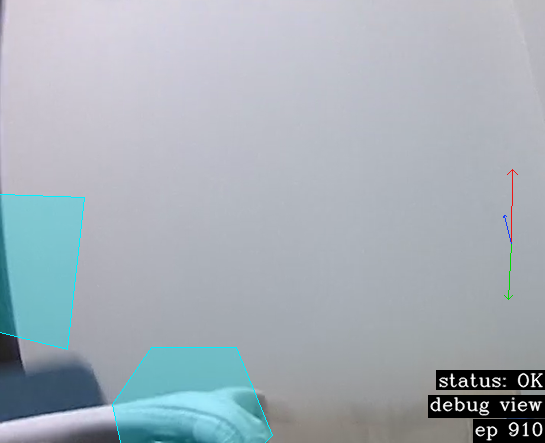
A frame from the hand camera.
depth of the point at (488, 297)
~1.49 metres
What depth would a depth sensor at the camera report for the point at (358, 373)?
~1.50 metres
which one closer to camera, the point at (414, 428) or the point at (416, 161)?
The point at (414, 428)
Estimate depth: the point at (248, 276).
~1.57 metres
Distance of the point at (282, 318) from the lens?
~1.54 metres
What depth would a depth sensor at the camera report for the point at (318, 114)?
~1.61 metres
